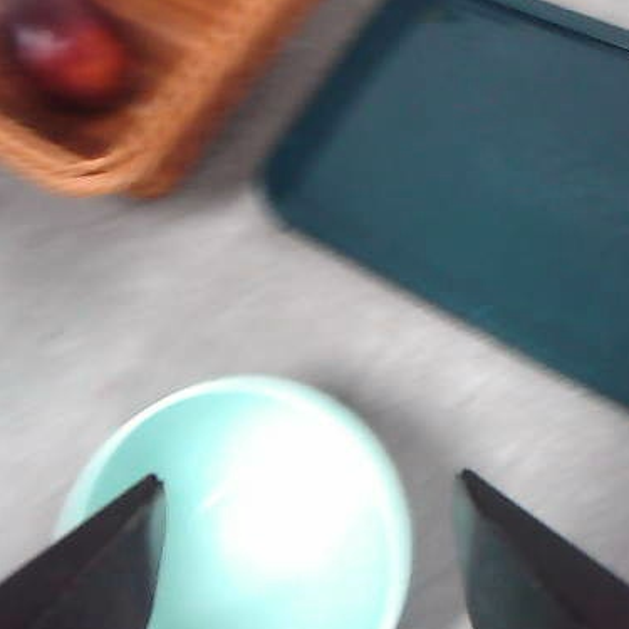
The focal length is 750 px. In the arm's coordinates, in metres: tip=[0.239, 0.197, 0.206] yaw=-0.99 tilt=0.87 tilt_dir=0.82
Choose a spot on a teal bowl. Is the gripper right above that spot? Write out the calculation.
Teal bowl: pixel (285, 557)
Where the gripper would land: (435, 610)
Error right in the image ≈ -0.056 m
Error up in the image ≈ 0.020 m
Image right, in the arm's axes = (cos(yaw), sin(yaw)) = (cos(-0.99), sin(-0.99)) = (0.549, -0.836)
Image up, in the arm's axes = (-sin(yaw), cos(yaw)) = (0.836, 0.549)
Move = error right × image right + error up × image up = -0.056 × (0.549, -0.836) + 0.020 × (0.836, 0.549) = (-0.014, 0.058) m
Target = tip + move = (0.239, 0.197) + (-0.014, 0.058) = (0.225, 0.255) m
Distance to move = √((-0.014)² + 0.058²) = 0.060 m
Lined up (within 0.02 m)? 0.060 ≥ 0.02, so no
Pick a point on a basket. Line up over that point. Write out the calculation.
Basket: pixel (203, 12)
Where the gripper would land: (435, 610)
Error right in the image ≈ -0.100 m
Error up in the image ≈ 0.299 m
Image right, in the arm's axes = (cos(yaw), sin(yaw)) = (cos(-0.99), sin(-0.99)) = (0.549, -0.836)
Image up, in the arm's axes = (-sin(yaw), cos(yaw)) = (0.836, 0.549)
Move = error right × image right + error up × image up = -0.100 × (0.549, -0.836) + 0.299 × (0.836, 0.549) = (0.195, 0.248) m
Target = tip + move = (0.239, 0.197) + (0.195, 0.248) = (0.434, 0.445) m
Distance to move = √(0.195² + 0.248²) = 0.315 m
Lined up before moving (within 0.02 m)? 0.315 ≥ 0.02, so no
